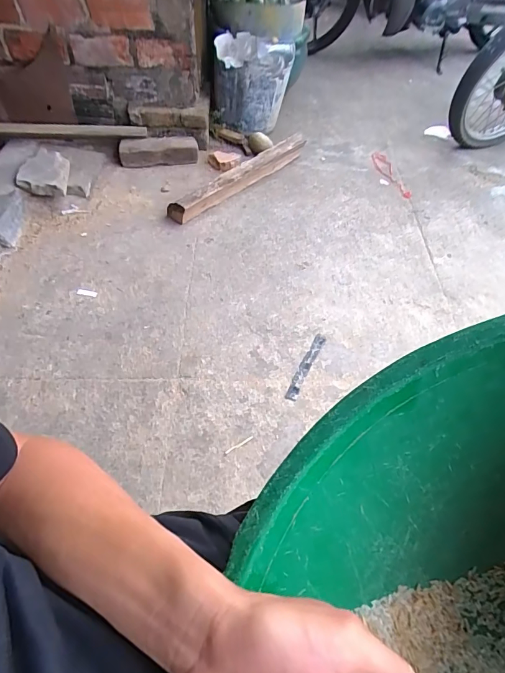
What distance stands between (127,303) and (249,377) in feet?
1.366

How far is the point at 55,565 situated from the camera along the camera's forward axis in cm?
27.1

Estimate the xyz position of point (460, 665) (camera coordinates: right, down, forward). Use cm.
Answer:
(16.0, 25.3, 31.1)

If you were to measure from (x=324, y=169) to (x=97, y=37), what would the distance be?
90.9 centimetres

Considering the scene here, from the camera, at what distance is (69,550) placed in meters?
0.270

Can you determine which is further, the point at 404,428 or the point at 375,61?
the point at 375,61

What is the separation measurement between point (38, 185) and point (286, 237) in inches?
31.36

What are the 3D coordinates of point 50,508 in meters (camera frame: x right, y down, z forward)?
(-0.146, 0.124, 0.292)

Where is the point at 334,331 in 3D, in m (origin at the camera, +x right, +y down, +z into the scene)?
(0.220, -0.013, 1.089)

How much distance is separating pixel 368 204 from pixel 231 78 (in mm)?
683

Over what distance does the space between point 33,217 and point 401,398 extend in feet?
4.473

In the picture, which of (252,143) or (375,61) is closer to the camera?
(252,143)

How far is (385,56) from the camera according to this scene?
7.237 ft

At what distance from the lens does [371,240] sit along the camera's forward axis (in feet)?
4.407

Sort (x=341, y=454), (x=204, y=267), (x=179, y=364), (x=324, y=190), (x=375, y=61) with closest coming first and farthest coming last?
(x=341, y=454)
(x=179, y=364)
(x=204, y=267)
(x=324, y=190)
(x=375, y=61)

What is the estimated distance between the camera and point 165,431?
0.907 meters

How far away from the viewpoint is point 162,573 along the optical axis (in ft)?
0.771

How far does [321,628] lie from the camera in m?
0.197

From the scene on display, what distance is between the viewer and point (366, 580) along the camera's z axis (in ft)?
1.030

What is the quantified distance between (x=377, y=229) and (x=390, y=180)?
0.311 m

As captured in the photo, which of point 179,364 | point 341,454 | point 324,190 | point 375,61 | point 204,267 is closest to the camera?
point 341,454

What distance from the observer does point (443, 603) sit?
32.6cm

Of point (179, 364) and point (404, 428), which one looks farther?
point (179, 364)
